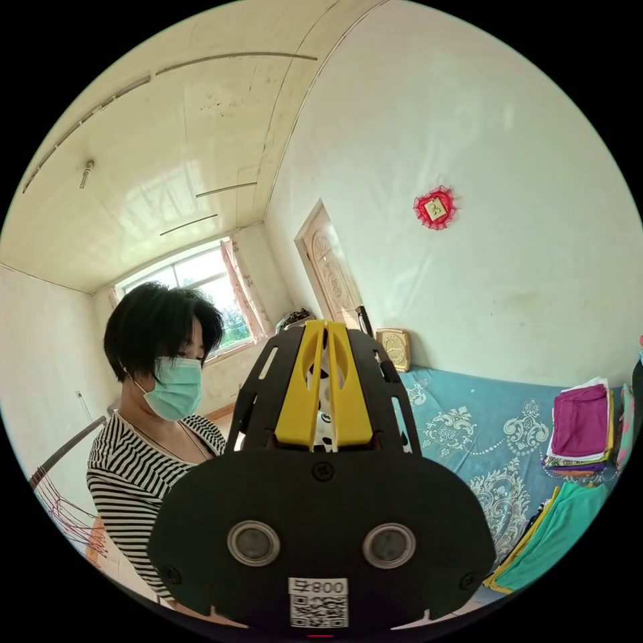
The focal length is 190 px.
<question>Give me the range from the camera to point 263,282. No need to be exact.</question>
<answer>around 3.5 m</answer>
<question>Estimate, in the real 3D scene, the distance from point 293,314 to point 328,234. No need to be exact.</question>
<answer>around 1.4 m</answer>
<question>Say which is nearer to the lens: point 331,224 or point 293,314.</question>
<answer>point 331,224</answer>
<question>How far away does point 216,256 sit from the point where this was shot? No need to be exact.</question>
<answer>around 3.4 m</answer>
